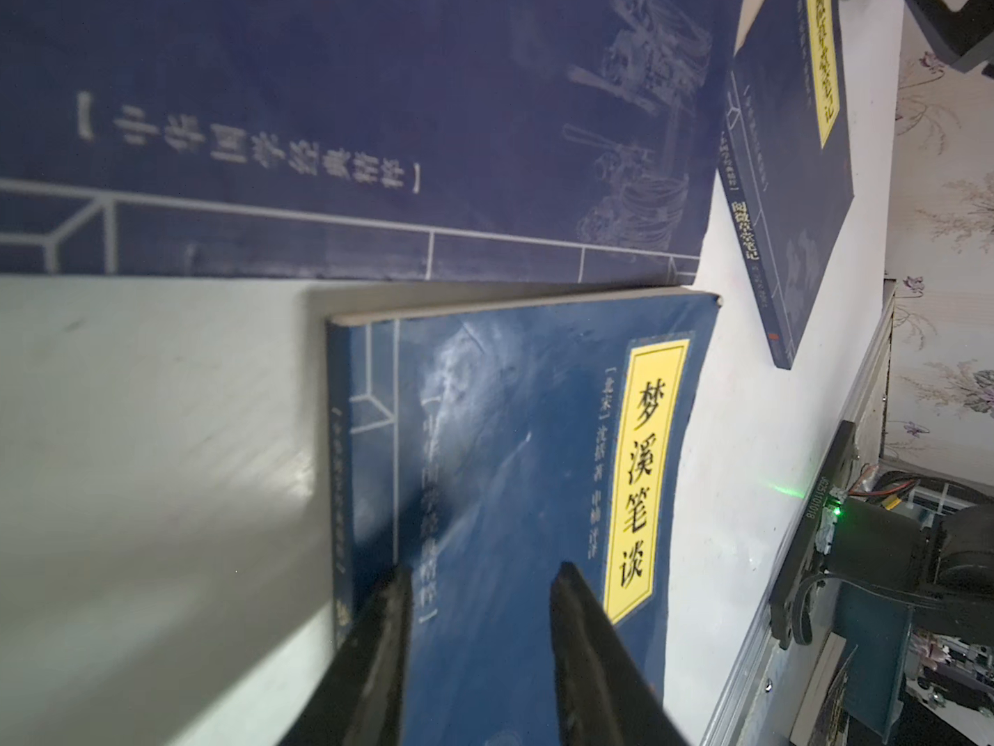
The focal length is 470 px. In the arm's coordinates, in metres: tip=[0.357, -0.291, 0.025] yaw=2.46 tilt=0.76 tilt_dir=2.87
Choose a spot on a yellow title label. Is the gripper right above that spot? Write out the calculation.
Yellow title label: pixel (651, 387)
Spot straight below the gripper: (447, 555)
Gap right in the picture ≈ 0.082 m
Gap up in the picture ≈ 0.019 m
Picture right, in the arm's axes = (cos(yaw), sin(yaw)) = (cos(2.46), sin(2.46)) = (-0.777, 0.630)
Picture up, in the arm's axes = (-sin(yaw), cos(yaw)) = (-0.630, -0.777)
Move = gap right × picture right + gap up × picture up = 0.082 × (-0.777, 0.630) + 0.019 × (-0.630, -0.777) = (-0.076, 0.037) m
Goal = tip + move = (0.357, -0.291) + (-0.076, 0.037) = (0.281, -0.254) m
Distance to move = √((-0.076)² + 0.037²) = 0.085 m
Lined up (within 0.02 m)? 0.085 ≥ 0.02, so no
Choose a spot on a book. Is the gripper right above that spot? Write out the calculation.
Book: pixel (507, 416)
Spot straight below the gripper: (447, 555)
Gap right in the picture ≈ 0.017 m
Gap up in the picture ≈ 0.027 m
Picture right, in the arm's axes = (cos(yaw), sin(yaw)) = (cos(2.46), sin(2.46)) = (-0.777, 0.630)
Picture up, in the arm's axes = (-sin(yaw), cos(yaw)) = (-0.630, -0.777)
Move = gap right × picture right + gap up × picture up = 0.017 × (-0.777, 0.630) + 0.027 × (-0.630, -0.777) = (-0.030, -0.010) m
Goal = tip + move = (0.357, -0.291) + (-0.030, -0.010) = (0.327, -0.301) m
Distance to move = √((-0.030)² + (-0.010)²) = 0.032 m
Lined up (within 0.02 m)? 0.032 ≥ 0.02, so no
